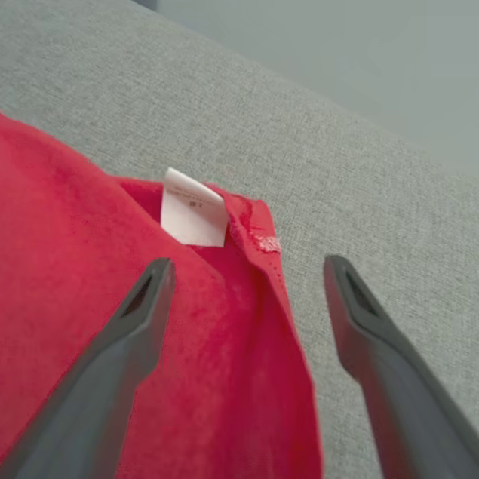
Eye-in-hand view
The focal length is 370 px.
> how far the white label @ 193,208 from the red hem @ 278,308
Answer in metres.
0.048
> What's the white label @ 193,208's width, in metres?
0.025
